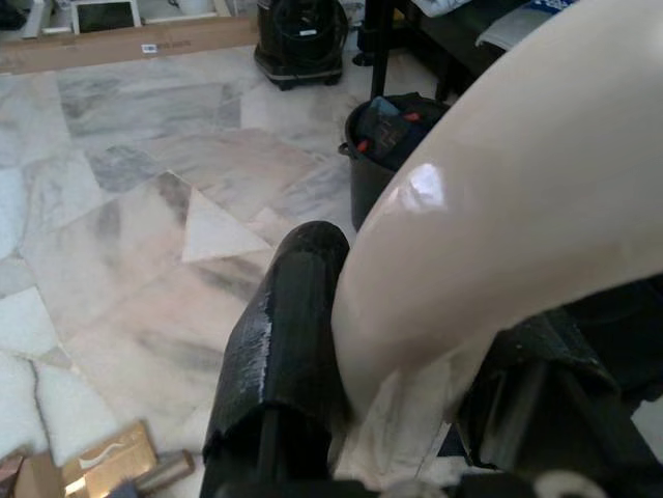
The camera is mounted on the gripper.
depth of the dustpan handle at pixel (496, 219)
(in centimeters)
7.5 cm.

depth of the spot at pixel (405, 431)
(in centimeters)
8.9 cm.

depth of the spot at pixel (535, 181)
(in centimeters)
7.0 cm.

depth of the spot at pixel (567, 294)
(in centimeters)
7.9 cm.

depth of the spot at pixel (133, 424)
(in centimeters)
76.9 cm.

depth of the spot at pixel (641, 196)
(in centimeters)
6.4 cm.

